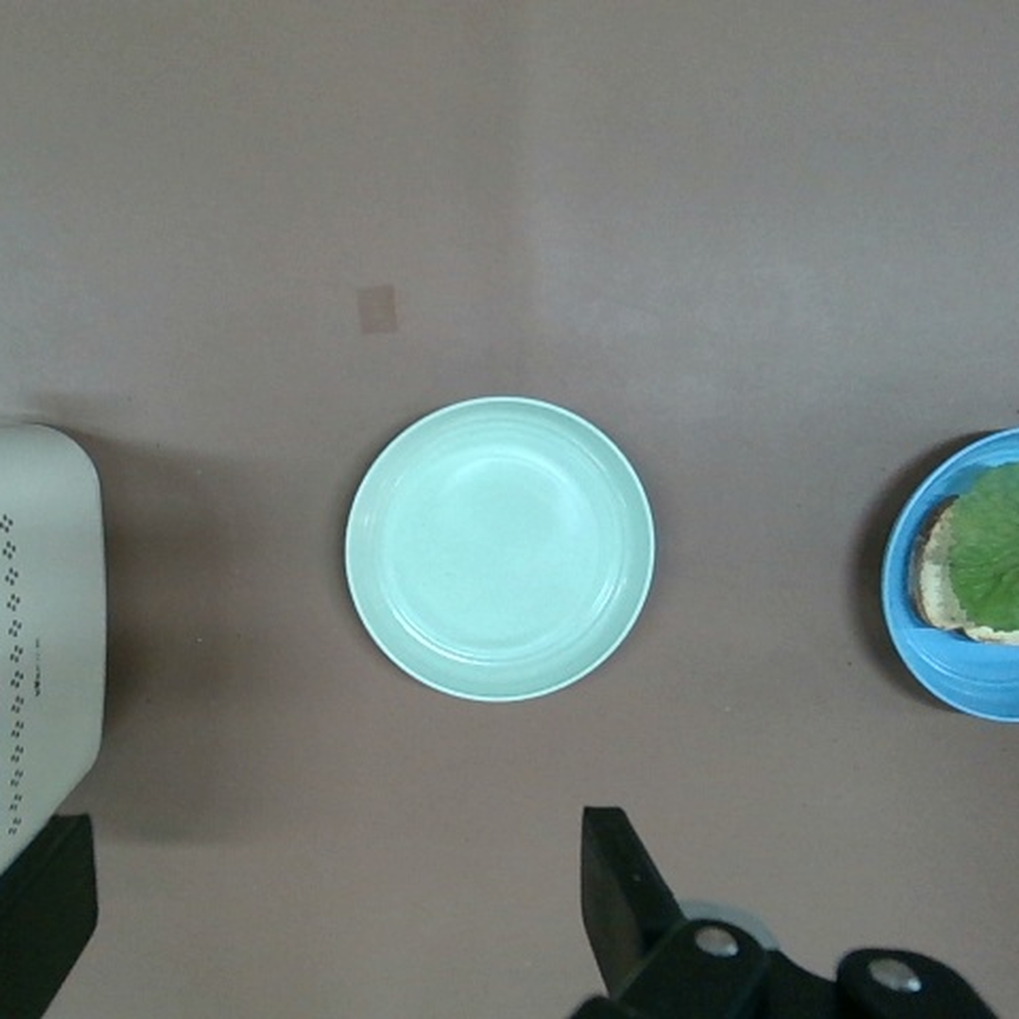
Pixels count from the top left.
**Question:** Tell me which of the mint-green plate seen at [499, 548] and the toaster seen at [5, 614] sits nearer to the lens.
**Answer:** toaster

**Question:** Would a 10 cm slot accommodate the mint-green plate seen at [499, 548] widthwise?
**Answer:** No.

